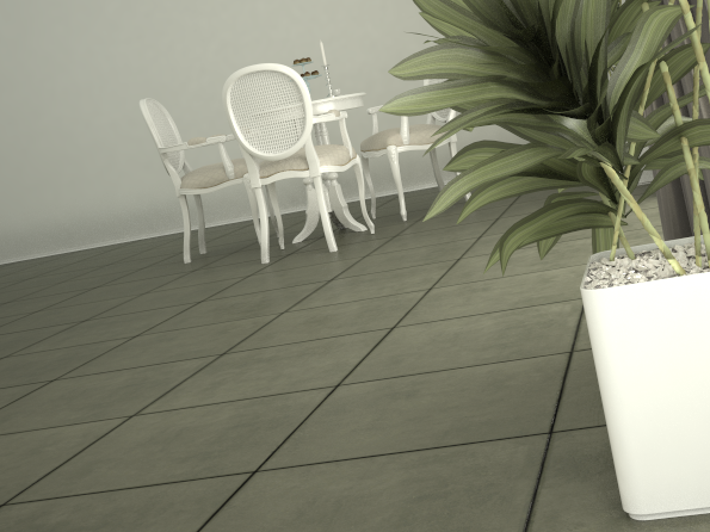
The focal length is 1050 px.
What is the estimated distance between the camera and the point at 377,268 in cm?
477

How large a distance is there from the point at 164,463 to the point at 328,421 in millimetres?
372

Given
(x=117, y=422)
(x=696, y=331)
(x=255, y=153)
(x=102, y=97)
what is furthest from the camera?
(x=102, y=97)

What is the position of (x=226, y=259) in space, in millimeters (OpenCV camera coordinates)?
(-764, -48, 6471)

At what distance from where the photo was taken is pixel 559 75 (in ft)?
4.82

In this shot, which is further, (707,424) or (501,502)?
(501,502)

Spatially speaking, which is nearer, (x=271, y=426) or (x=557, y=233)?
(x=557, y=233)

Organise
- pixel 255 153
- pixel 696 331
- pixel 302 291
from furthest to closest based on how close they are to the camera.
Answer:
pixel 255 153 > pixel 302 291 > pixel 696 331

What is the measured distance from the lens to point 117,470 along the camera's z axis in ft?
8.28

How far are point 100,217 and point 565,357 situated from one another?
24.9 feet

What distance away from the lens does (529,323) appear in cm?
306

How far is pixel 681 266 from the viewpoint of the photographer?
1.69 meters

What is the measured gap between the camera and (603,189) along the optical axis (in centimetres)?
177

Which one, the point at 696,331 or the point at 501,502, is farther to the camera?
the point at 501,502

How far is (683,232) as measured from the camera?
262 cm

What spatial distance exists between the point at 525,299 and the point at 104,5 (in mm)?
6923

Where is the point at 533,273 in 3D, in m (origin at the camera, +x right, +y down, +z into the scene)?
(0.65, 0.03, 3.83)

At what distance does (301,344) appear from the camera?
3479 mm

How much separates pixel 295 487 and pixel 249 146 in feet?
12.4

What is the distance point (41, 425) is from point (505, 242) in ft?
6.16

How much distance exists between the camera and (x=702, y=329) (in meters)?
1.54

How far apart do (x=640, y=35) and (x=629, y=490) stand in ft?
2.26

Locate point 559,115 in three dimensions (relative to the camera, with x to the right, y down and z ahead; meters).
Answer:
(0.30, -0.22, 1.50)
